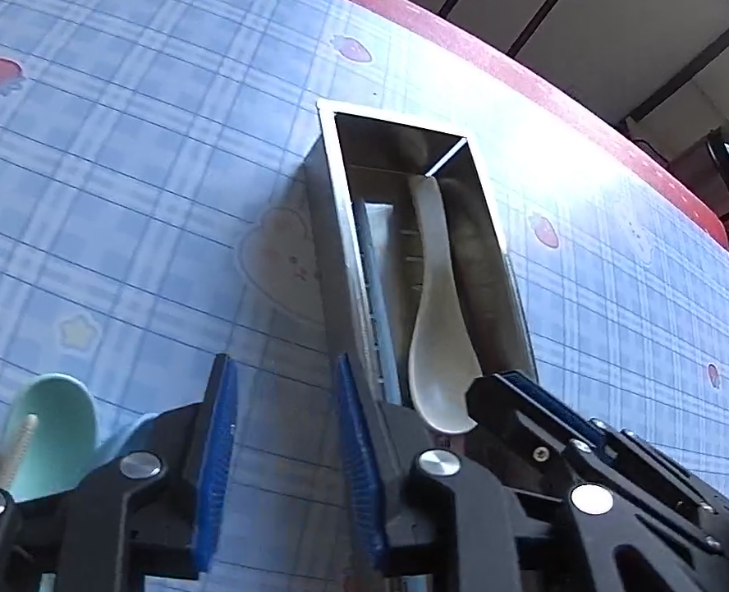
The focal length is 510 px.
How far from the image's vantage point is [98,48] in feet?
0.735

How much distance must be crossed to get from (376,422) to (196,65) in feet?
0.777

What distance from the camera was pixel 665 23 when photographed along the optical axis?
38.35 inches

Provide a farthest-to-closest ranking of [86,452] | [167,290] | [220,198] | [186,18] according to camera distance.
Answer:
[186,18], [220,198], [167,290], [86,452]

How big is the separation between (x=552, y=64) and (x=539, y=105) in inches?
37.04

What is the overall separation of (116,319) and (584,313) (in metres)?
0.293

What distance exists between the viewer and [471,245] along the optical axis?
0.269 m

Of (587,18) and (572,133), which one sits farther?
(587,18)

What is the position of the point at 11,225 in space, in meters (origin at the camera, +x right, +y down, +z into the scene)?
(-0.150, -0.028, 0.177)

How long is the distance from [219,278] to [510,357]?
0.143 m

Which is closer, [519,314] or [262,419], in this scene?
[262,419]

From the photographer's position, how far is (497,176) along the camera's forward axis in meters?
0.336

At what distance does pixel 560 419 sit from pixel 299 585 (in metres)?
0.124

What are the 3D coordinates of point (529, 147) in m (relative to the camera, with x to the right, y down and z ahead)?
(0.132, -0.112, 0.370)

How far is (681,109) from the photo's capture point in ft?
3.948

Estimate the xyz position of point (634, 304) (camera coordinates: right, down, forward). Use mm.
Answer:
(220, 11, 371)

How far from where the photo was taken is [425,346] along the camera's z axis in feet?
0.803

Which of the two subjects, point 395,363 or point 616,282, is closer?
point 395,363

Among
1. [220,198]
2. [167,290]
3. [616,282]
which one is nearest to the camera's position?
[167,290]

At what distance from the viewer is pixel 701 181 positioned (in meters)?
1.057

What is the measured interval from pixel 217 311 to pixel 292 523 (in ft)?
0.319

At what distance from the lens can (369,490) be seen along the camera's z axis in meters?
0.082

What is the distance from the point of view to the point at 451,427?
8.83 inches
